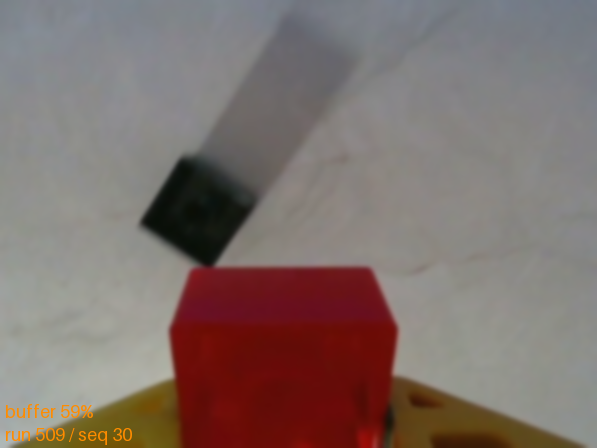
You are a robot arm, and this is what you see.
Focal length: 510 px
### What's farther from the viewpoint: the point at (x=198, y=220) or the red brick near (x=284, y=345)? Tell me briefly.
The point at (x=198, y=220) is deeper.

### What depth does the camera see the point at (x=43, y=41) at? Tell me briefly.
Looks like 7.7 in.

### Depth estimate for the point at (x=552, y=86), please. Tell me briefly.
7.6 in or so.

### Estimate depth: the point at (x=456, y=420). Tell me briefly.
The point at (x=456, y=420) sits about 2.9 in away.

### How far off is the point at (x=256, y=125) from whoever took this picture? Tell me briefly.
The camera is 7.8 in from the point at (x=256, y=125).

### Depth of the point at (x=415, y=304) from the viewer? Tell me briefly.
8.2 in, roughly.

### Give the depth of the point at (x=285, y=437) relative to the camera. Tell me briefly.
3.0 in from the camera.

